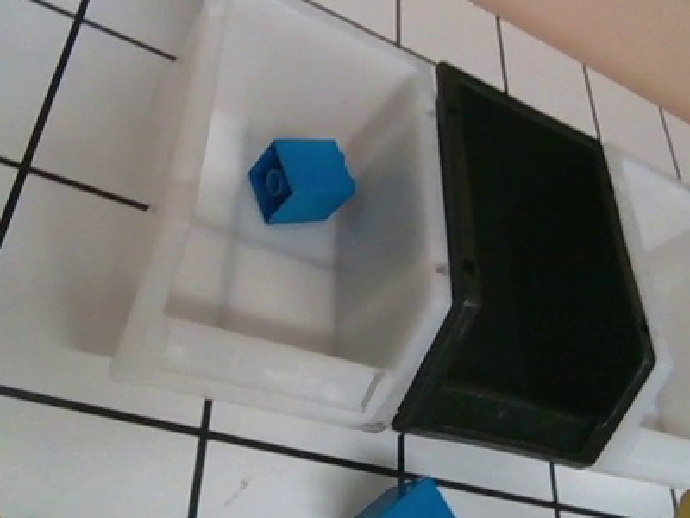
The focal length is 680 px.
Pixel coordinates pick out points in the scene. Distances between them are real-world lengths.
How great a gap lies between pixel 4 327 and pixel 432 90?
0.738 ft

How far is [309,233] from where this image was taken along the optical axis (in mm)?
362

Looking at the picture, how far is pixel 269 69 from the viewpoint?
33.0cm

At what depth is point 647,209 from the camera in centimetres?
46.6

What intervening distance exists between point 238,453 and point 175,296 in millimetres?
74

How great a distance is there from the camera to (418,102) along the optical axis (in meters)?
0.347

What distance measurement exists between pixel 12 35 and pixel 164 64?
0.076 metres

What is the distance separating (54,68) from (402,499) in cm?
25.9

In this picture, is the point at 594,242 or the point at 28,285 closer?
the point at 28,285

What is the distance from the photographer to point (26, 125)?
0.307 meters

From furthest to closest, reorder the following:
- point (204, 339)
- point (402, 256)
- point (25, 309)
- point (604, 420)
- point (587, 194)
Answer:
point (587, 194) > point (604, 420) > point (402, 256) > point (25, 309) > point (204, 339)

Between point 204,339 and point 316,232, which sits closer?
point 204,339

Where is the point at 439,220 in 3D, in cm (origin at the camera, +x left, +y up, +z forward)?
(-4.2, 1.7, 30.7)

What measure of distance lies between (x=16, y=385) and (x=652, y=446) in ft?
1.027

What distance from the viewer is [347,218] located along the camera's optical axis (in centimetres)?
37.2

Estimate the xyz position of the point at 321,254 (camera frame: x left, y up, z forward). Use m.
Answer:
(0.013, 0.002, 0.360)

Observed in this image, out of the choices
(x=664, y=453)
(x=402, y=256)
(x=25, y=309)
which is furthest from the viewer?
(x=664, y=453)

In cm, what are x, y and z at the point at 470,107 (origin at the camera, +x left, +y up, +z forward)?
(-6.6, 8.0, 36.6)

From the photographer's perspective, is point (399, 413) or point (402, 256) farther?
point (402, 256)

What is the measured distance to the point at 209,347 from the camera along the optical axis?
250mm

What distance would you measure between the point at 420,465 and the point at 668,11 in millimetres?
463

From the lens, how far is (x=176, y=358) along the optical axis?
0.245 metres

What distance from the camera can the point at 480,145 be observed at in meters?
0.394
